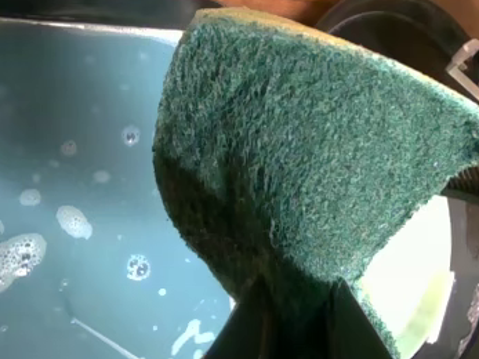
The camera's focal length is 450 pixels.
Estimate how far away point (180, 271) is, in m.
0.24
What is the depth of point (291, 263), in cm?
8.5
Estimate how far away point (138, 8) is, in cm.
23.4
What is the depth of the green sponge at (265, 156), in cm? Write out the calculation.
Real size ≈ 5.4 cm
Edge pixels: (178, 227), (386, 59)
Apparent size = √((386 - 178)² + (227 - 59)²) = 267 px
Depth = focal length · real size / apparent size = 450 · 5.4 / 267 = 9.1 cm
